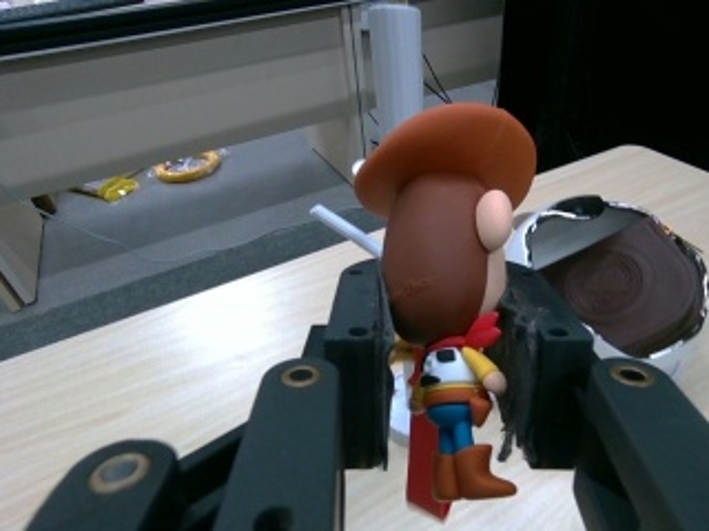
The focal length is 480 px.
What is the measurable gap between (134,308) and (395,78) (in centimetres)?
136.6

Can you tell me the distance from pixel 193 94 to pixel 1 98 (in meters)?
0.422

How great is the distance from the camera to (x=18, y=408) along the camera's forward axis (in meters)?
0.384

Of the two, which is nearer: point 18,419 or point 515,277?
point 515,277

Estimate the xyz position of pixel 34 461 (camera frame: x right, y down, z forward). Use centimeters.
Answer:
(-21.5, 13.3, 34.5)

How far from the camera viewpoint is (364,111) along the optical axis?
158.4 cm

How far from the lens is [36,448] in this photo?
0.353 meters

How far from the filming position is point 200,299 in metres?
0.466

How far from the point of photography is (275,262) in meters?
1.506

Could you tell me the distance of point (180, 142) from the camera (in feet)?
4.628

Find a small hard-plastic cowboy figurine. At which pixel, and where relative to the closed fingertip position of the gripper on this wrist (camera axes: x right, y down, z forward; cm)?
[450, 288], offset (-0.1, -0.3, -2.0)

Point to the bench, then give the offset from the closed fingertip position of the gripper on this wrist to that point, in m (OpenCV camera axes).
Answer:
(149, 375), offset (-0.181, 0.080, 0.284)

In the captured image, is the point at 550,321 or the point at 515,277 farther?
the point at 515,277

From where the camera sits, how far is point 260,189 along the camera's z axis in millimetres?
1875

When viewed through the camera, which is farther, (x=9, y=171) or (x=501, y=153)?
(x=9, y=171)

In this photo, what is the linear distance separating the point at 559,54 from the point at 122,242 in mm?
1471

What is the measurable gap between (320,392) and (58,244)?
1.880 metres

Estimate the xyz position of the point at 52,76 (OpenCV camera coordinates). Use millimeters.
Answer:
(-711, -449, 1203)

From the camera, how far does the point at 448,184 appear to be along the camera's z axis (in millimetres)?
103
